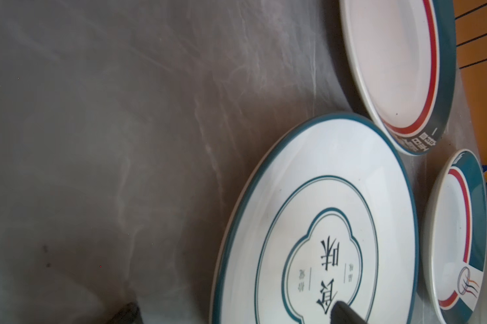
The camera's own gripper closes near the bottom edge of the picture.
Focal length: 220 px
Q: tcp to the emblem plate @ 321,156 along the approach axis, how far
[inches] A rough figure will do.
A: 3 inches
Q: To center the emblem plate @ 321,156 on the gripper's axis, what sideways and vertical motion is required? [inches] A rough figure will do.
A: 2 inches right; 2 inches up
